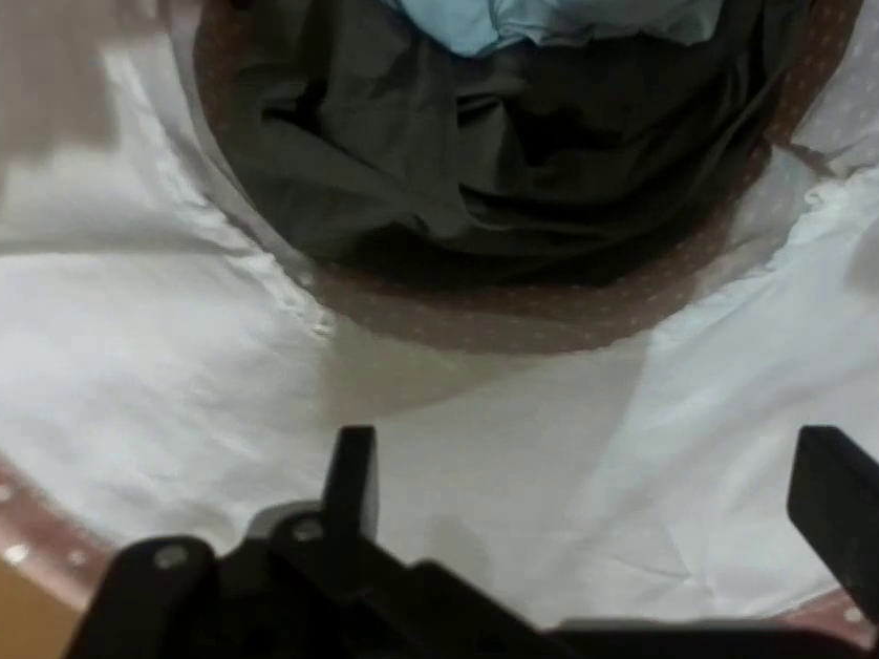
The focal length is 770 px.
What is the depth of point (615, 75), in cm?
38.8
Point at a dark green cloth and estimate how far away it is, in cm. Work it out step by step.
Pixel: (521, 164)
Edges: (221, 143), (754, 143)
Span in the image = 754 - 221 = 533 px
Physical span ≈ 27.7 cm
Depth = focal length * physical span / span in the image = 770 * 27.7 / 533 = 40.0 cm
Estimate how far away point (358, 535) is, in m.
0.116
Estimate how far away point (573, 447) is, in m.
0.337
